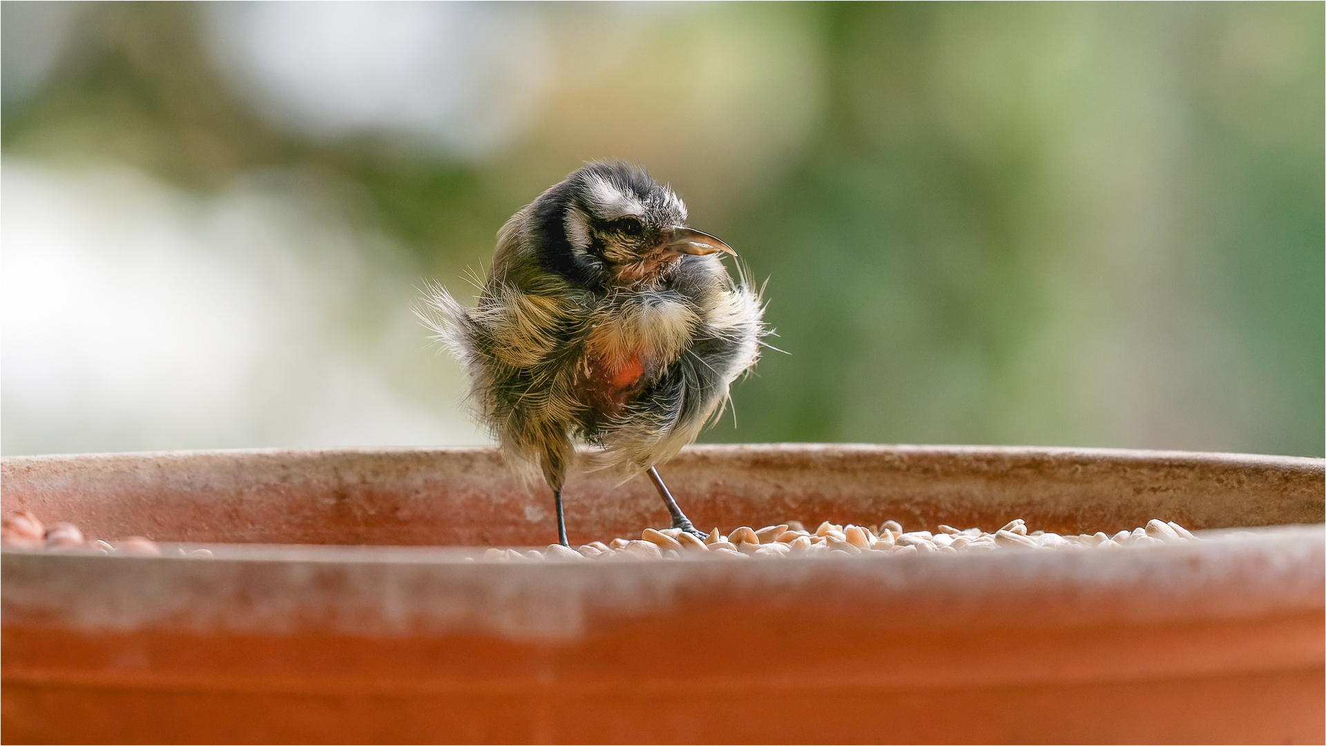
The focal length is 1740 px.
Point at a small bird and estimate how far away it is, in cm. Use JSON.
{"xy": [601, 328], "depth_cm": 38.0}
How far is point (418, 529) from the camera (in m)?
0.404
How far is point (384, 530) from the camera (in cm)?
40.1
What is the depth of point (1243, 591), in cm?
24.9
